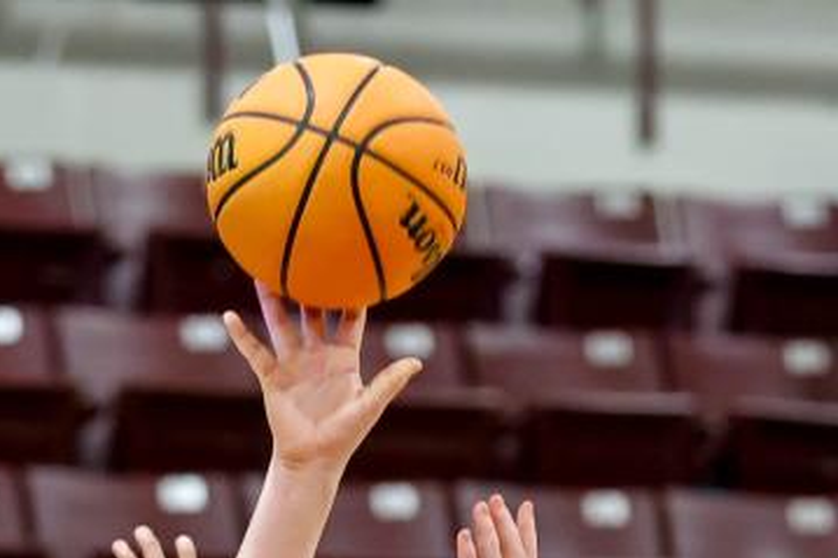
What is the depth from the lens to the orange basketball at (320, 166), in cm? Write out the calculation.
Edge pixels: (205, 183), (466, 183)
Actual size across the view ≈ 24.6 cm
Size in pixels = 466 - 205 = 261 px
Focal length ≈ 6480 px
Distance from the camera = focal length × actual size / size in pixels = 6480 × 24.6 / 261 = 610.8 cm
